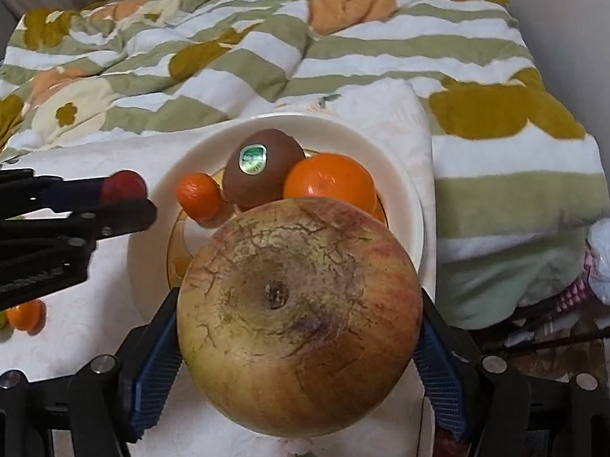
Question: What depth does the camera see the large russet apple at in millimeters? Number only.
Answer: 77

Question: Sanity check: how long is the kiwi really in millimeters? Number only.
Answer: 60

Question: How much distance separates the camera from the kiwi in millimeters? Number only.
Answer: 230

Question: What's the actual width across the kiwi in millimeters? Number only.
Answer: 43

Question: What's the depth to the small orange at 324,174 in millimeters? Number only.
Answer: 211

